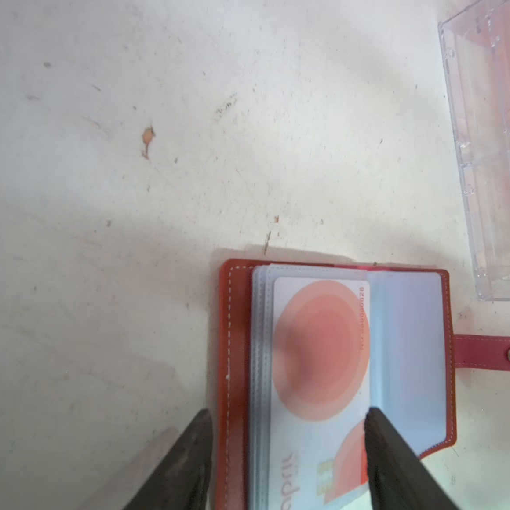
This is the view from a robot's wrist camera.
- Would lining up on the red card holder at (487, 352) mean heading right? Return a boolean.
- True
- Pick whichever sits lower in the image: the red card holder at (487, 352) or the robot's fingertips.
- The robot's fingertips
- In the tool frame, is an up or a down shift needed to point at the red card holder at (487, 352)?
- Down
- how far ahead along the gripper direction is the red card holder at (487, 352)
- 8.4 centimeters
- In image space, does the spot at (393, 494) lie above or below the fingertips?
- Below
